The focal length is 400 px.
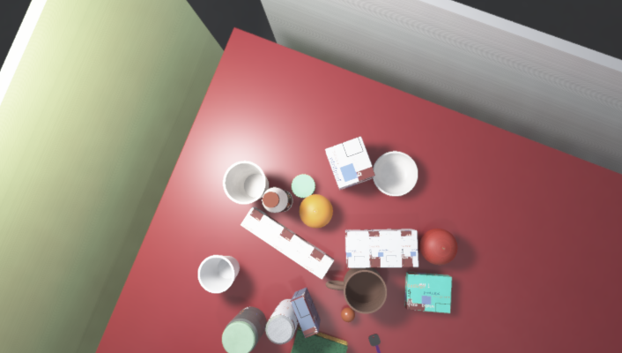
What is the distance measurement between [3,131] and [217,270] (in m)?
0.462

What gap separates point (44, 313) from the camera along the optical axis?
2.771ft

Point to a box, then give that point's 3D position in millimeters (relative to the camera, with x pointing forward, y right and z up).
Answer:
(427, 292), at (811, 238, -237)

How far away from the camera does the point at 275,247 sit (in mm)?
830

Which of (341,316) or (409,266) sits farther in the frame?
(341,316)

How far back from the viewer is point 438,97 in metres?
1.186

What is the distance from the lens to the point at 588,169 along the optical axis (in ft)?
2.732

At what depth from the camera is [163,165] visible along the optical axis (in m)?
1.104

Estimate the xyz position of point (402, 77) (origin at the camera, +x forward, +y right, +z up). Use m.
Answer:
(1.146, 0.261, 0.284)

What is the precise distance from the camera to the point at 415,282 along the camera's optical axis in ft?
2.672

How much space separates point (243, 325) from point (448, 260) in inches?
16.36

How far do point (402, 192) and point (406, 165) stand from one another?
0.062m

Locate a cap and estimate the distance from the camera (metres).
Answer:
(303,185), 0.855 metres

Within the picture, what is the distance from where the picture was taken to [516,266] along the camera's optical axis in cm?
82.8

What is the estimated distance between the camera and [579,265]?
2.688ft

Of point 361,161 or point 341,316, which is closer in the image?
point 361,161

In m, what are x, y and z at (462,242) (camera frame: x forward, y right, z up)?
(0.839, 0.318, -0.139)

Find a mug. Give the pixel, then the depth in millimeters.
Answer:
(362, 289), 842 millimeters

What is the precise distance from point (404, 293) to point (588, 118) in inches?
23.48
